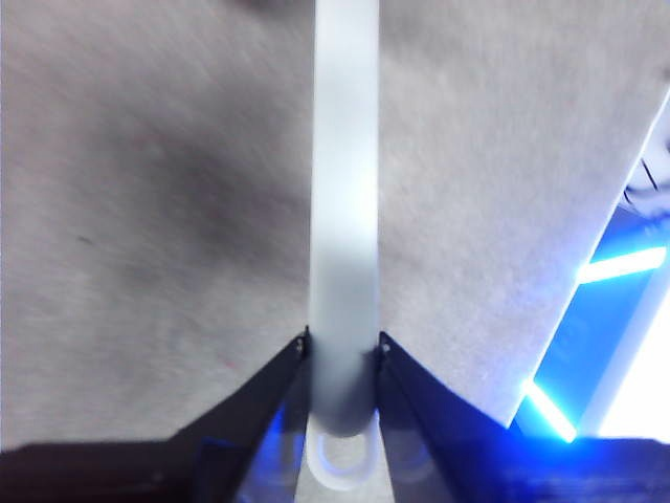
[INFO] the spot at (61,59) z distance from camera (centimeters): 28.8
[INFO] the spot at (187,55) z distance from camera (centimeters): 28.0
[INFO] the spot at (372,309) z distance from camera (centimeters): 11.5
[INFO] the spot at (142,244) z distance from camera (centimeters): 27.2
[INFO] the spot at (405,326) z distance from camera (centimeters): 25.6
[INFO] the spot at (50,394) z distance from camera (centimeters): 27.1
